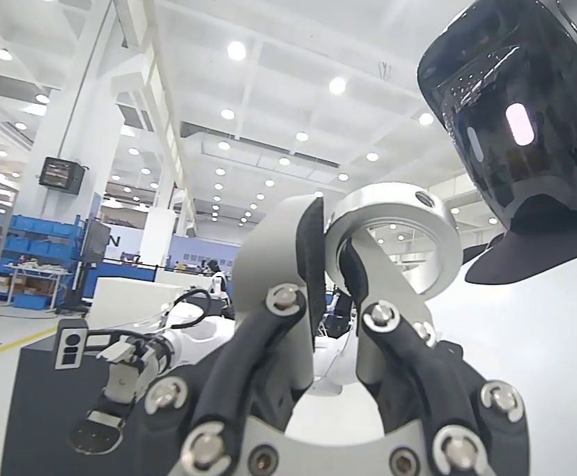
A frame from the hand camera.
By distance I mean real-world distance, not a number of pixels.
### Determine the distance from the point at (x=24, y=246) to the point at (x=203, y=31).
4.50 m

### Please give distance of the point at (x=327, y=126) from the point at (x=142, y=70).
3.30 m

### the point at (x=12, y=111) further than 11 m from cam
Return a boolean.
false

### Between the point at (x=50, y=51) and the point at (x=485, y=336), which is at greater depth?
the point at (x=50, y=51)

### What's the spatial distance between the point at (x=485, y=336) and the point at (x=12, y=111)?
8.54 m

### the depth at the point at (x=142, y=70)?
5.22 m

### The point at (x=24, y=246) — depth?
5.83 m

